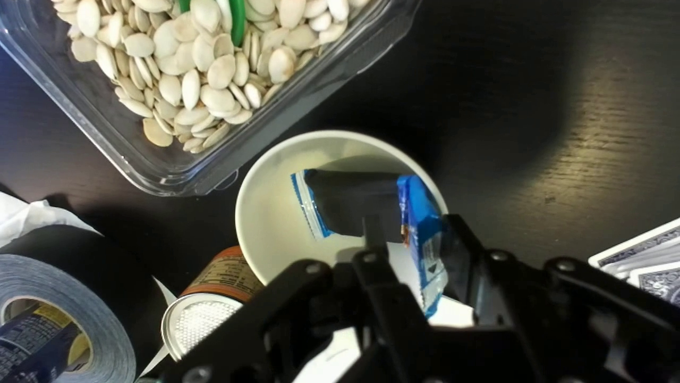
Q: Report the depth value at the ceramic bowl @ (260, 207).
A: 8.7 in
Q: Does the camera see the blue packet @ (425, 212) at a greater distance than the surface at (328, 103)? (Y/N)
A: N
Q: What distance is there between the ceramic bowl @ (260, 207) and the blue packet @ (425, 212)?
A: 3.8 in
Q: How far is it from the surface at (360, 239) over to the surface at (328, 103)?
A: 3.5 in
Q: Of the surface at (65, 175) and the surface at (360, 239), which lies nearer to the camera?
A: the surface at (360, 239)
